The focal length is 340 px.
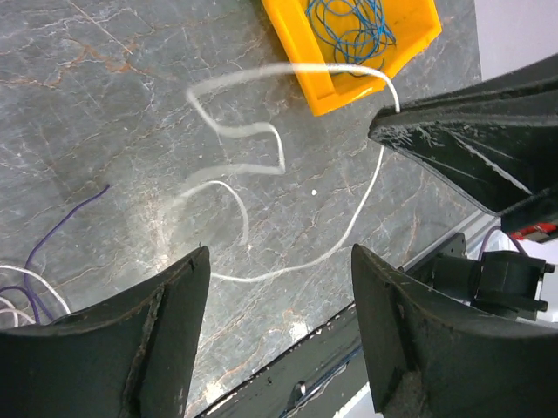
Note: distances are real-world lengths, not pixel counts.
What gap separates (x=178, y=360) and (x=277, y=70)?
0.987 feet

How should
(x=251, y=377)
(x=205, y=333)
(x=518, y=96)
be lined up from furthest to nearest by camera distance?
(x=251, y=377)
(x=205, y=333)
(x=518, y=96)

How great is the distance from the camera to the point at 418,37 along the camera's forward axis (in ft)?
1.20

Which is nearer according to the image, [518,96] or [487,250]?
[518,96]

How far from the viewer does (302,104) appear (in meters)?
0.36

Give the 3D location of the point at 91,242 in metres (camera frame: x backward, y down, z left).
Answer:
(-0.245, 0.024, 0.140)

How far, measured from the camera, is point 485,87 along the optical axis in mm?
149

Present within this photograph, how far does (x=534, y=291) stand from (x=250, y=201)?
0.36 m

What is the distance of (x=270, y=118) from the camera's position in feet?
1.10

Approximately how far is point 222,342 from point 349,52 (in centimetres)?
33.5

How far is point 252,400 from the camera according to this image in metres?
0.34

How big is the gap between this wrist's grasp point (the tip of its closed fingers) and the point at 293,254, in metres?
0.21

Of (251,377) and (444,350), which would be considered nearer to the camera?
(444,350)

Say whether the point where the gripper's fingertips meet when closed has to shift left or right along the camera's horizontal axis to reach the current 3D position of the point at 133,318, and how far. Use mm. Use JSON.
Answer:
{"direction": "left", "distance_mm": 31}

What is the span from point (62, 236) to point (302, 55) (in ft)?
0.80

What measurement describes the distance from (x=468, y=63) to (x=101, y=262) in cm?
63.9

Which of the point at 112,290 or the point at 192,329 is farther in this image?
the point at 112,290

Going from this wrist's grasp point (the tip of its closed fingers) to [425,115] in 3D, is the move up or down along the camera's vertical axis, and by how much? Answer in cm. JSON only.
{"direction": "up", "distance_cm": 6.3}

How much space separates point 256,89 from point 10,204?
215mm

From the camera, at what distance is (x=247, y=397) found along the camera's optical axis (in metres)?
0.33

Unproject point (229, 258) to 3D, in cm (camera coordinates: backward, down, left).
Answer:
(-31.5, 4.5, 5.0)

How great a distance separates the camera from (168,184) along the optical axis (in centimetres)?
27.7

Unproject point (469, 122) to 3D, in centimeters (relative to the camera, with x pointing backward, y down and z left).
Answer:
(-14.6, -3.8, -8.0)

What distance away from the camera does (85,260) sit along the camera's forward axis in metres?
0.24

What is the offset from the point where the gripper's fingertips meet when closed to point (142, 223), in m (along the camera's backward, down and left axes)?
(-0.117, -0.009, 0.109)

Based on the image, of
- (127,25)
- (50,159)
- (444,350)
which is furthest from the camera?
(127,25)

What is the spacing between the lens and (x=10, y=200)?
216 mm
